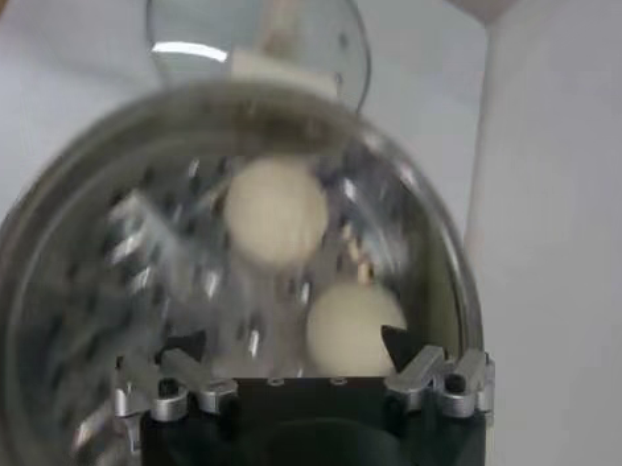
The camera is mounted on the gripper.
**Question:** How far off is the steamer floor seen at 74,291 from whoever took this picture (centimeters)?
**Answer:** 26 cm

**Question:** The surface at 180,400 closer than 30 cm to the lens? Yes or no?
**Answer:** Yes

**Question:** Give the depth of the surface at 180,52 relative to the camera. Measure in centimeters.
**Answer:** 48 cm

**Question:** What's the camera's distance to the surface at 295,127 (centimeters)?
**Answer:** 30 cm

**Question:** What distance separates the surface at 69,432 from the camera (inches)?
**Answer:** 9 in

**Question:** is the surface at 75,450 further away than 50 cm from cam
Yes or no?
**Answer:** No

